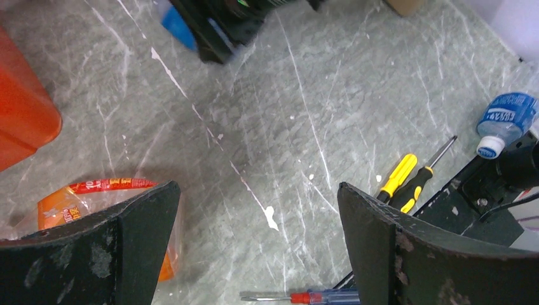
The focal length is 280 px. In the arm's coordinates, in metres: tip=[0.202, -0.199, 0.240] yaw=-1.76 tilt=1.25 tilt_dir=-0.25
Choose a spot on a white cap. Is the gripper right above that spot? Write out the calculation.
White cap: at (491, 146)
Spot straight below the gripper: (231, 226)
Error right in the image ≈ 0.393 m
Error up in the image ≈ 0.128 m
Image right, in the arm's axes = (cos(yaw), sin(yaw)) = (cos(-1.76), sin(-1.76)) = (-0.188, -0.982)
Image up, in the arm's axes = (-sin(yaw), cos(yaw)) = (0.982, -0.188)
Move = error right * image right + error up * image up = 0.393 * (-0.188, -0.982) + 0.128 * (0.982, -0.188) = (0.052, -0.410) m
Goal = tip + move = (0.202, -0.199) + (0.052, -0.410) = (0.254, -0.609) m
Distance to move = sqrt(0.052^2 + (-0.410)^2) = 0.413 m
Lined up (within 0.02 m)? 0.413 >= 0.02, so no
